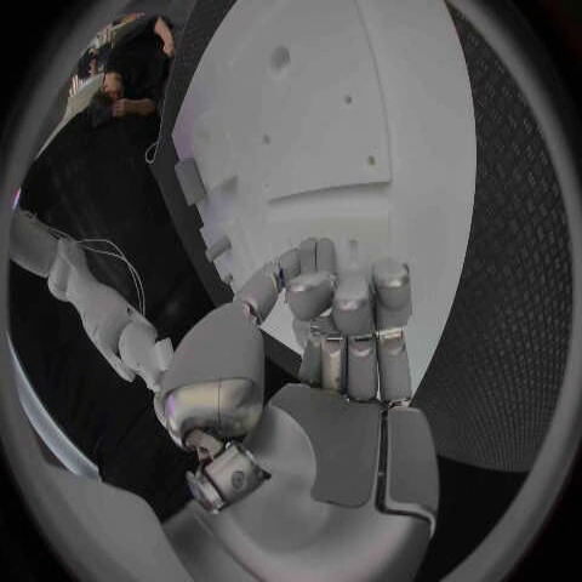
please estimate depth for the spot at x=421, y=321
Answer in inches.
4.2

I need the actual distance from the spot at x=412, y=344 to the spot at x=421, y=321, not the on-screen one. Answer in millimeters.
25

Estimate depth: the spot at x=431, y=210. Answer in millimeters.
70

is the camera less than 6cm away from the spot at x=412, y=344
no

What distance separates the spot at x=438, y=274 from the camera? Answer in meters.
0.082

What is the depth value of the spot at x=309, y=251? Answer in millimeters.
116

